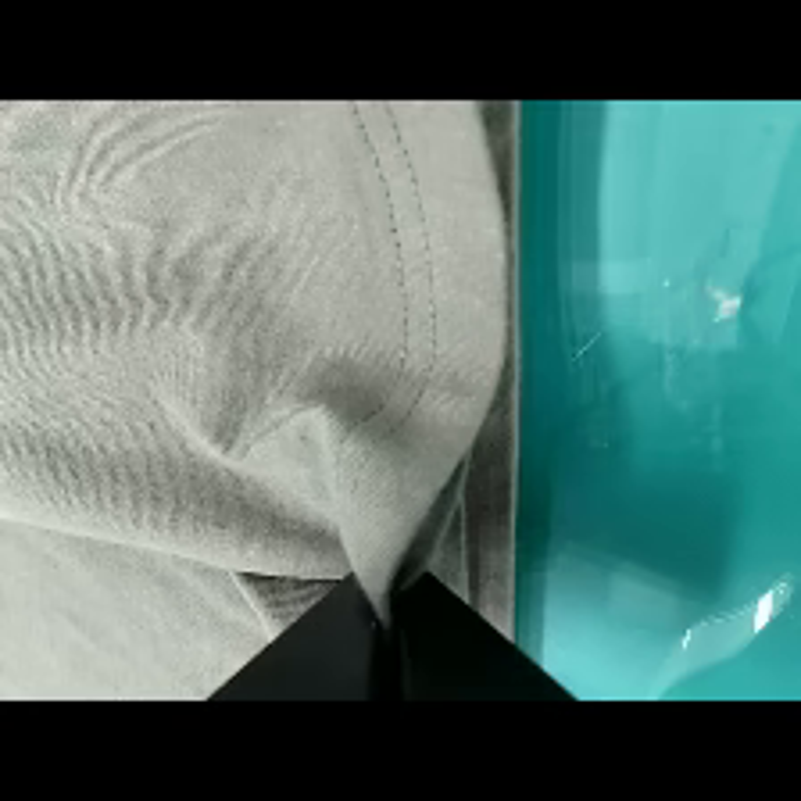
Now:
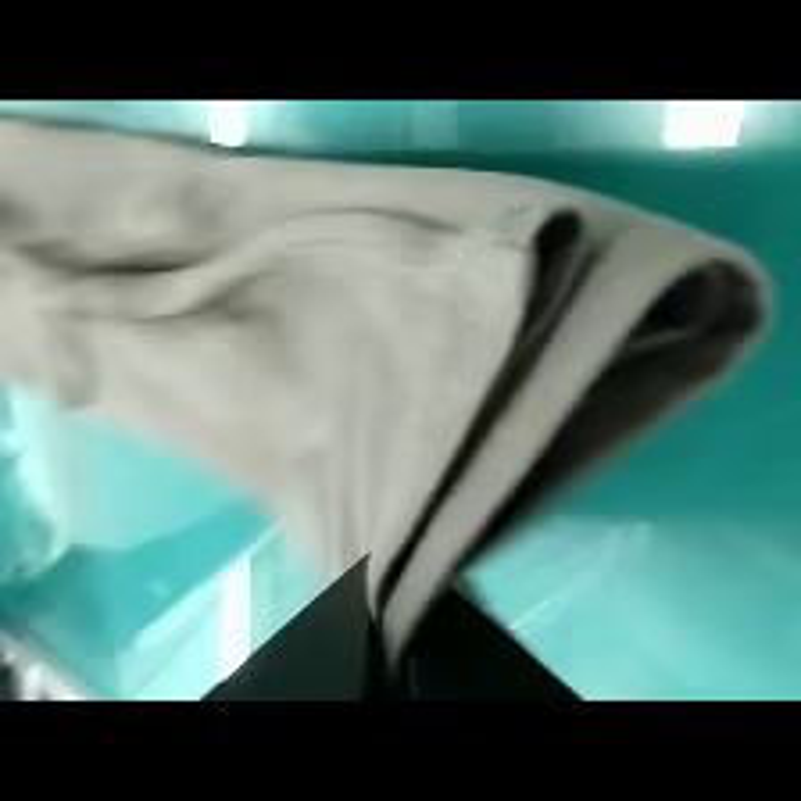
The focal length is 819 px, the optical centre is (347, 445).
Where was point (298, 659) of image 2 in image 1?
on the gripper
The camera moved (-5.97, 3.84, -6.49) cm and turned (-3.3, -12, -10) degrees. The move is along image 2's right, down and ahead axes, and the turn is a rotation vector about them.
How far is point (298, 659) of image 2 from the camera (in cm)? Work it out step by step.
Match in image 1: it moves with the camera, so can't triangulate
Depth ≈ 11.9 cm
